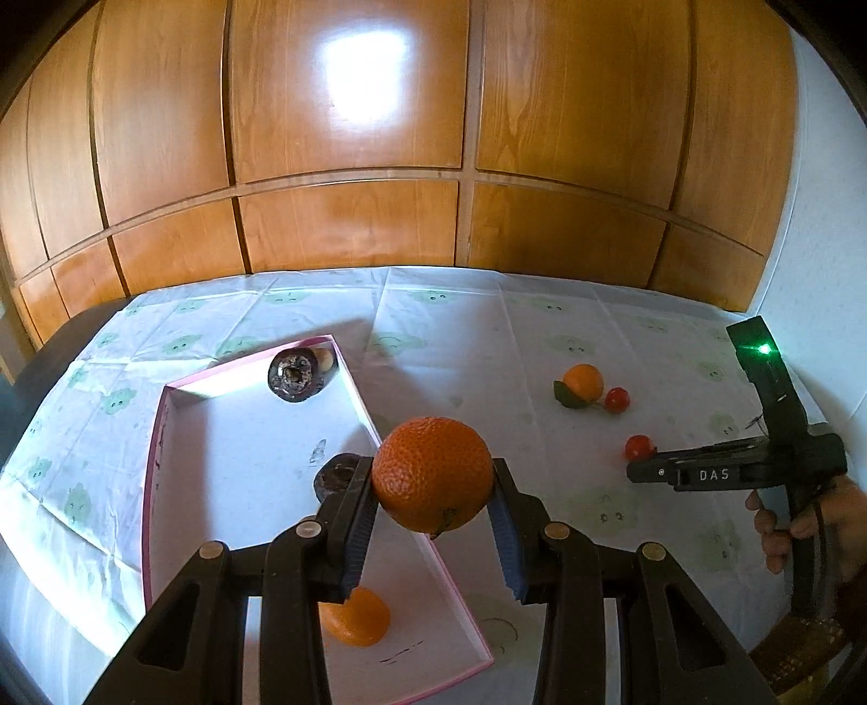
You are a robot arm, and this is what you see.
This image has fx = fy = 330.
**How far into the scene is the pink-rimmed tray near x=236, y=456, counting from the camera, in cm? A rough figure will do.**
23

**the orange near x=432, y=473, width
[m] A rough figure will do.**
0.04

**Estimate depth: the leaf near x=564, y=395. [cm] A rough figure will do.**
29

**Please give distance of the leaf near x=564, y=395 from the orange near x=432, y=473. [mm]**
237

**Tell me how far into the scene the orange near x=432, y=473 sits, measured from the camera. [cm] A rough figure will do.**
9

